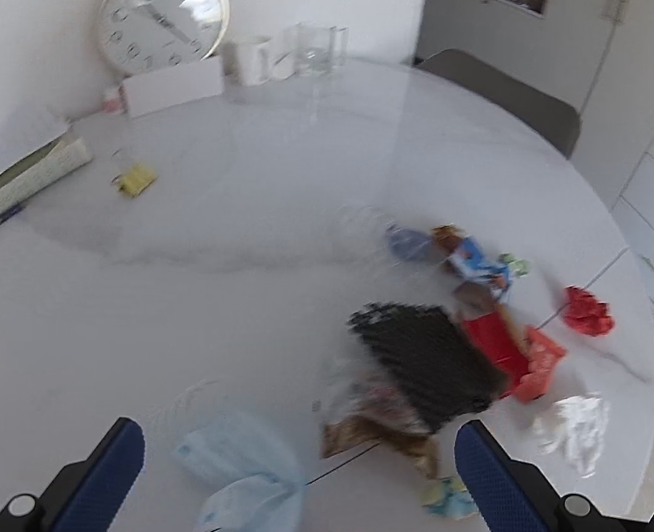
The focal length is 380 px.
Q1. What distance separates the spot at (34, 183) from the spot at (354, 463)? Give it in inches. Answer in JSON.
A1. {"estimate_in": 22.6}

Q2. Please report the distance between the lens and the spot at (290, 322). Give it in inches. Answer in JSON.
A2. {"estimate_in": 14.2}

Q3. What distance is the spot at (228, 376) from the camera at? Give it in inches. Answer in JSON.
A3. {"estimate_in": 12.5}

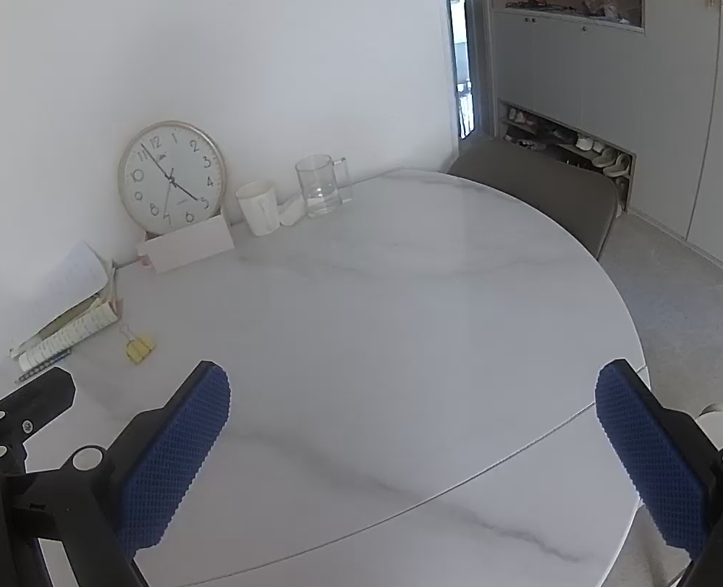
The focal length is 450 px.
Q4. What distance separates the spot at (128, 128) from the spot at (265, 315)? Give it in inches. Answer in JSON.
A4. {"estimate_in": 20.4}

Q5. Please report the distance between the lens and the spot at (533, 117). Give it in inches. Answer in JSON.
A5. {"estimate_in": 97.6}

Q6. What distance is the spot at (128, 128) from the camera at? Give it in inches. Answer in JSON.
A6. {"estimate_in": 32.6}

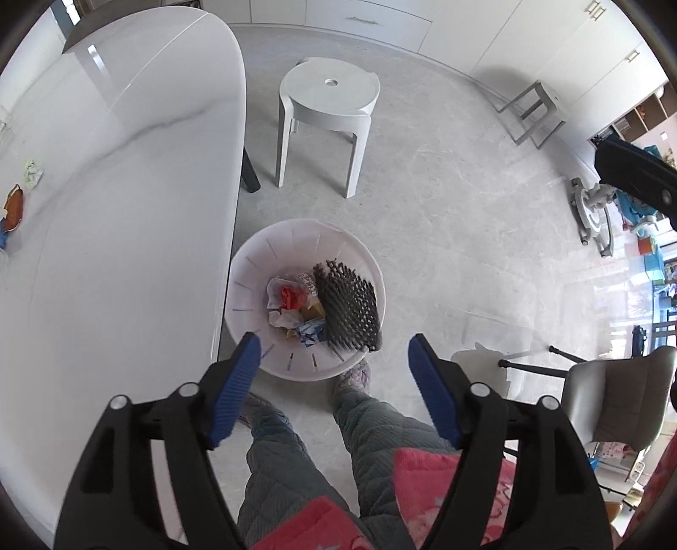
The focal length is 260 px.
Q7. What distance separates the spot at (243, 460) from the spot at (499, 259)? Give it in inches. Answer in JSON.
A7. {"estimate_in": 55.0}

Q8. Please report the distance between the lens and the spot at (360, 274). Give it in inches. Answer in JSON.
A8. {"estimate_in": 17.9}

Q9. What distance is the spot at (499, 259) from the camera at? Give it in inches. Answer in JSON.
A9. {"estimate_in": 41.2}

